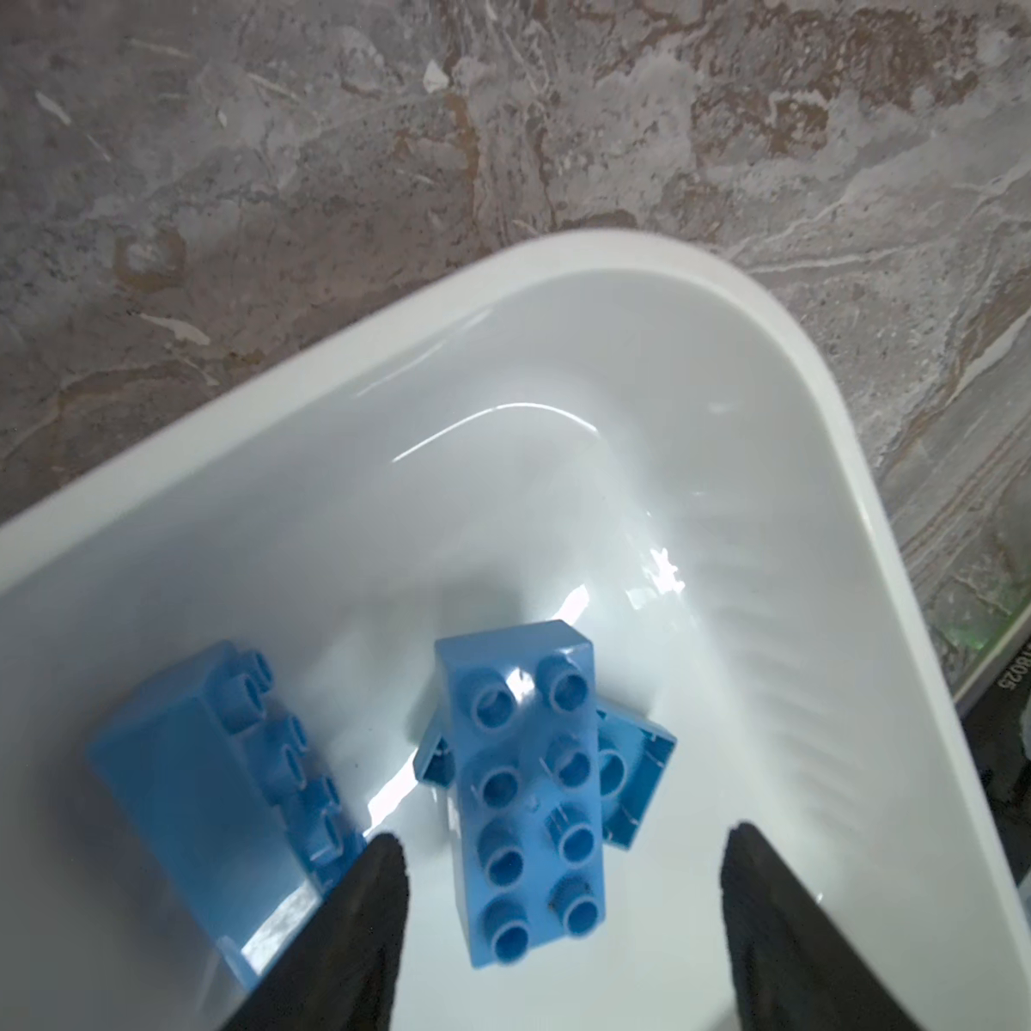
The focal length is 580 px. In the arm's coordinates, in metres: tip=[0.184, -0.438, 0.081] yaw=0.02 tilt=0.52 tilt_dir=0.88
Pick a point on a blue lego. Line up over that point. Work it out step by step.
Blue lego: pixel (520, 696)
Going straight down, the gripper lands at: (510, 785)
Gap right in the picture ≈ 0.003 m
Gap up in the picture ≈ 0.017 m
Picture right, in the arm's axes = (cos(yaw), sin(yaw)) = (cos(0.02), sin(0.02)) = (1.000, 0.020)
Picture up, in the arm's axes = (-sin(yaw), cos(yaw)) = (-0.020, 1.000)
Move = gap right * picture right + gap up * picture up = 0.003 * (1.000, 0.020) + 0.017 * (-0.020, 1.000) = (0.003, 0.017) m
New position = tip + move = (0.184, -0.438) + (0.003, 0.017) = (0.187, -0.421) m
Distance to move = sqrt(0.003^2 + 0.017^2) = 0.017 m
Lined up before the move (within 0.02 m)? 0.017 < 0.02, so yes
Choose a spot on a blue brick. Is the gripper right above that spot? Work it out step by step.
Blue brick: pixel (640, 742)
Going straight down, the gripper lands at: (510, 785)
Gap right in the picture ≈ 0.045 m
Gap up in the picture ≈ -0.009 m (measured in the arm's xy plane; from this camera angle, the point appears above the landing spot)
Picture right, in the arm's axes = (cos(yaw), sin(yaw)) = (cos(0.02), sin(0.02)) = (1.000, 0.020)
Picture up, in the arm's axes = (-sin(yaw), cos(yaw)) = (-0.020, 1.000)
Move = gap right * picture right + gap up * picture up = 0.045 * (1.000, 0.020) + (-0.009) * (-0.020, 1.000) = (0.045, -0.008) m
New position = tip + move = (0.184, -0.438) + (0.045, -0.008) = (0.229, -0.446) m
Distance to move = sqrt(0.045^2 + (-0.008)^2) = 0.046 m
Lined up (within 0.02 m)? 0.046 >= 0.02, so no
